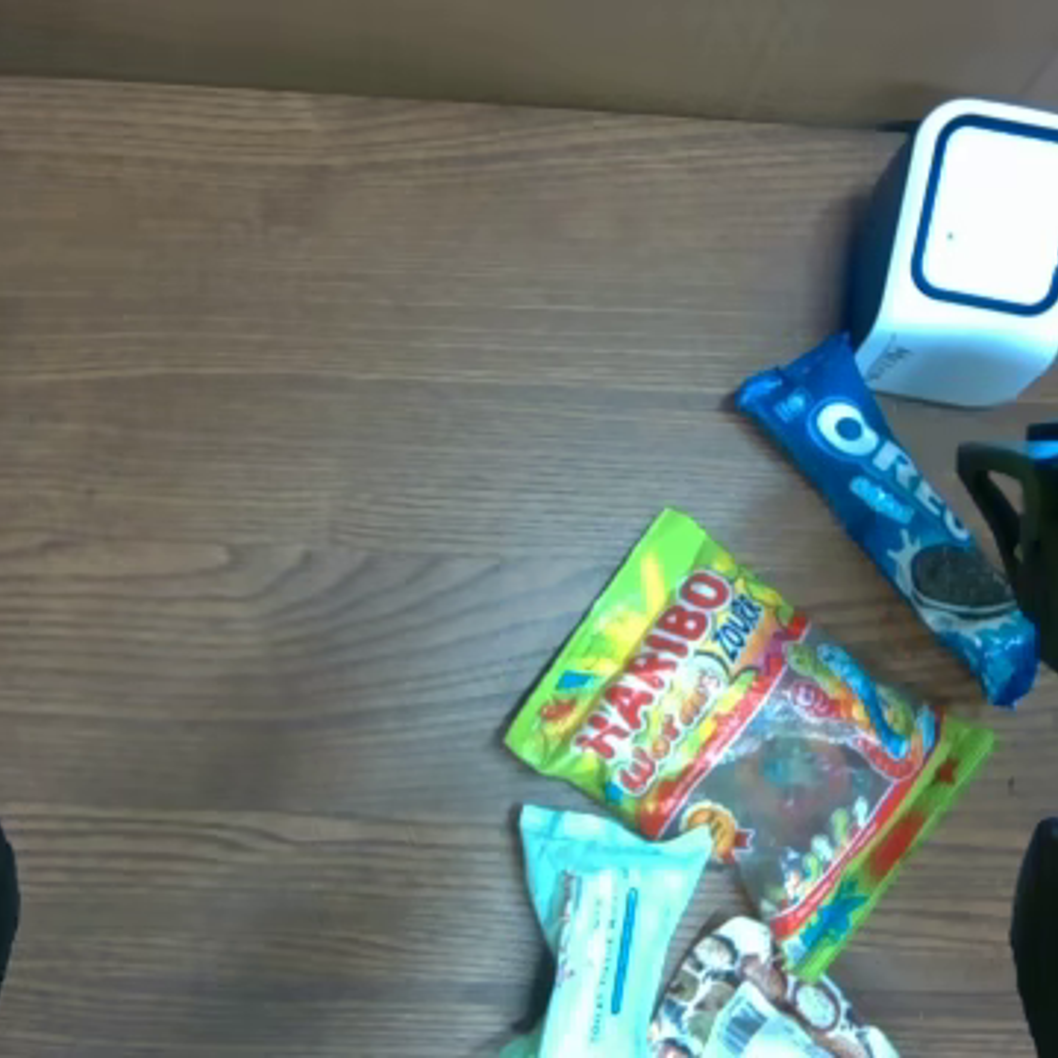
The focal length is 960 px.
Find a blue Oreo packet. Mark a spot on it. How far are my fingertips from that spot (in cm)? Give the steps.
Where the fingertips would meet: pixel (495, 869), depth ≈ 9.5 cm
Blue Oreo packet: pixel (809, 401), depth ≈ 45.9 cm
Ahead = object depth − fingertip depth = 45.9 − 9.5 = 36.4 cm
Right of the fingertips ≈ 14.7 cm
Down from the fingertips ≈ -9.7 cm
Total distance = √(ahead² + right² + down²) = √(36.4² + 14.7² + (-9.7)²) = 40.4 cm
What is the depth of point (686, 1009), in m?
0.424
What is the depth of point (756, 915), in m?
0.439
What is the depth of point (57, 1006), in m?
0.412
